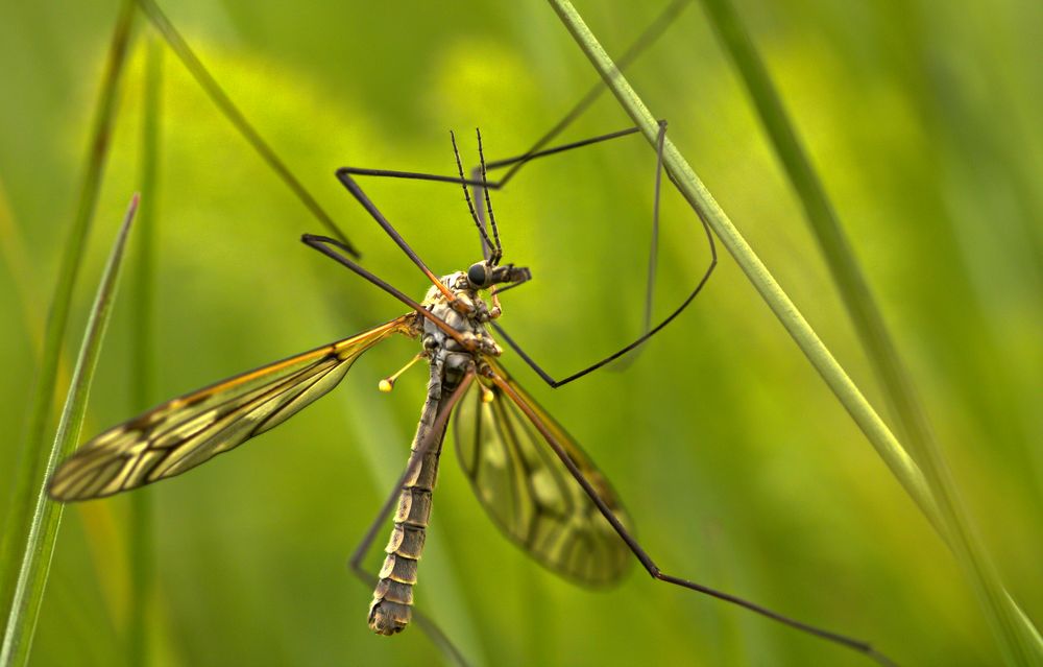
The insect body seen at column 426, row 431 is roughly 0.004 m across.
Tip to tip, the insect body seen at column 426, row 431 measures about 0.018 m.
The estimated depth of the insect body seen at column 426, row 431 from the camera is 0.074 m.
